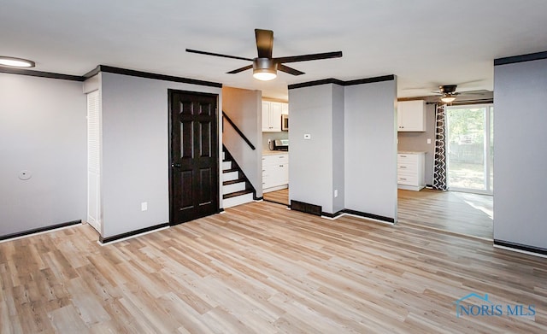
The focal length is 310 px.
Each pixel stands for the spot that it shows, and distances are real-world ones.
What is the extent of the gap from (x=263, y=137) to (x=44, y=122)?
4.87m

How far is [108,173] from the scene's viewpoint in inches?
161

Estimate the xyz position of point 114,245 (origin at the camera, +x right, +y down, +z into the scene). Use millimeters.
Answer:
(-2090, 1036, 4023)

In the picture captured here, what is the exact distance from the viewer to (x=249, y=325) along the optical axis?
7.68 feet

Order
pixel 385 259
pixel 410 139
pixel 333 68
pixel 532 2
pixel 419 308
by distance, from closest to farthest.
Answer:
1. pixel 532 2
2. pixel 419 308
3. pixel 385 259
4. pixel 333 68
5. pixel 410 139

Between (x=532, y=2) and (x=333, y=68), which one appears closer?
(x=532, y=2)

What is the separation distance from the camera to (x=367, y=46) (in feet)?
10.5

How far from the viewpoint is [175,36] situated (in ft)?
9.28

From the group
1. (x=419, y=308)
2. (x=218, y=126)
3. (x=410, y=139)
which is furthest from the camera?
(x=410, y=139)

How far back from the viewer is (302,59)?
2.54 meters

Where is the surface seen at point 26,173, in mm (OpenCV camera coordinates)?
(-3499, 97, 4332)

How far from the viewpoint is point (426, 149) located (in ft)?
25.6

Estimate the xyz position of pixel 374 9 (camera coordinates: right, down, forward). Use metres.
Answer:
(0.74, -1.15, 2.23)

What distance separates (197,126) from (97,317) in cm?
327

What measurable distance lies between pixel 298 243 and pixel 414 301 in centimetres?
169

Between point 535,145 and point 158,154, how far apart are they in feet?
16.1

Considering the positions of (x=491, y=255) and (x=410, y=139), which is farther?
(x=410, y=139)

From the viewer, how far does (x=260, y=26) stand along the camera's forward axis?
2.57 m

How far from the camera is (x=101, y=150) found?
405 centimetres

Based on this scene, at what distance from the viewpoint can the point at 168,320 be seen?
2.40 metres

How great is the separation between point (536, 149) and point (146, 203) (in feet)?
16.7

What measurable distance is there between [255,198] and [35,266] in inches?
152

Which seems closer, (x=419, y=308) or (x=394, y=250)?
(x=419, y=308)
